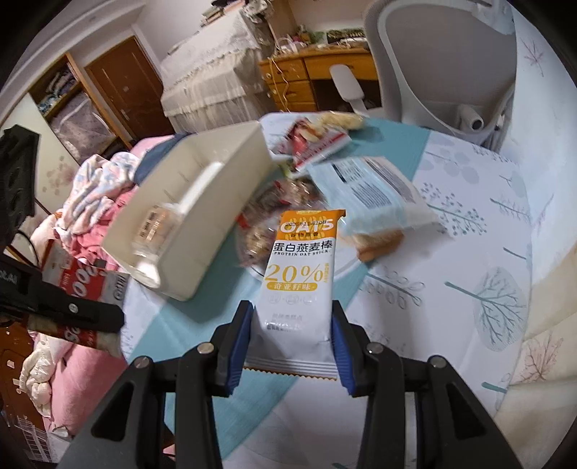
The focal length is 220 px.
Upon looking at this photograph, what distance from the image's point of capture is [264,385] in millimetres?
203

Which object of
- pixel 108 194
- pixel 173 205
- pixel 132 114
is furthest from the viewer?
pixel 132 114

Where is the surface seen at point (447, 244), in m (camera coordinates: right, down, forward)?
(0.194, -0.005, 0.220)

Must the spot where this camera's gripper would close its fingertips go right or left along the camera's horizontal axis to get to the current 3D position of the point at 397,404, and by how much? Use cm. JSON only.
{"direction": "right", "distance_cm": 3.1}

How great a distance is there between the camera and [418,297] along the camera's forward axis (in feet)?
0.668

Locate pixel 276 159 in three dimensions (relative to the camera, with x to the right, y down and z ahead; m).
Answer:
(-0.026, -0.174, 0.407)

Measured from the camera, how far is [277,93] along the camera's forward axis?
3.915 ft

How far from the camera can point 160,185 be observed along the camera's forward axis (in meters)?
0.422

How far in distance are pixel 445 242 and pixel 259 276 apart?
24.1 cm

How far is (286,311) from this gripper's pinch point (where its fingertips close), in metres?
0.018

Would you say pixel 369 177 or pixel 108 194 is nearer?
pixel 369 177

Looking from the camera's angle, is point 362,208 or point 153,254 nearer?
point 362,208

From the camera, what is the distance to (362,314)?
0.215m

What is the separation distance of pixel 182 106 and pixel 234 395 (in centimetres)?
235.8

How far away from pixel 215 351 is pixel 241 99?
1650 mm

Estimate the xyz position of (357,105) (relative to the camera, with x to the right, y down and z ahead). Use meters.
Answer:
(0.182, -0.384, 0.484)

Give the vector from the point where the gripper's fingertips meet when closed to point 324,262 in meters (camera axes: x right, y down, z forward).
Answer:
(0.019, -0.028, 0.000)

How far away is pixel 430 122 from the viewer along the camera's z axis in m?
0.381

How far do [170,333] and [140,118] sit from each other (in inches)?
142.76

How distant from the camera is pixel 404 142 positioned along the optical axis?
1.093ft

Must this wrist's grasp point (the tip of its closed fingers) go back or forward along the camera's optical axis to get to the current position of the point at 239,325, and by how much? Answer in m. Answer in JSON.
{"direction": "back", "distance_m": 0.034}

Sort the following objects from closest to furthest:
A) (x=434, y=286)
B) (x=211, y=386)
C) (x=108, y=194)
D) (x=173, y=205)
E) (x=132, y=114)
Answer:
(x=211, y=386), (x=434, y=286), (x=173, y=205), (x=108, y=194), (x=132, y=114)

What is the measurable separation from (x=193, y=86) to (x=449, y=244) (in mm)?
2062

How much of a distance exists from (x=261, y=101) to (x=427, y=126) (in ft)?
4.253

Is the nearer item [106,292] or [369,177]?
[106,292]

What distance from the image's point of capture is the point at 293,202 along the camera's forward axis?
293 mm

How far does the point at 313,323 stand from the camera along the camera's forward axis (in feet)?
0.338
